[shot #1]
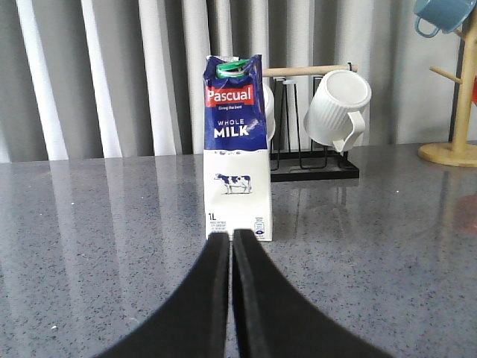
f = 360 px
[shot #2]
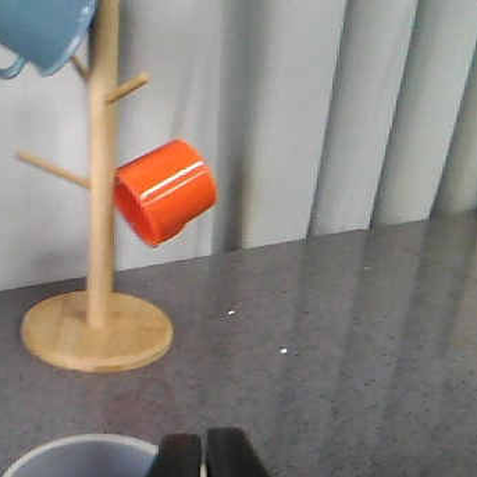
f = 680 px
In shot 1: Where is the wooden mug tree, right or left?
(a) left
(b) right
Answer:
b
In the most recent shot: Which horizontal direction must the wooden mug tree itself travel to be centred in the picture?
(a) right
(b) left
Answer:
a
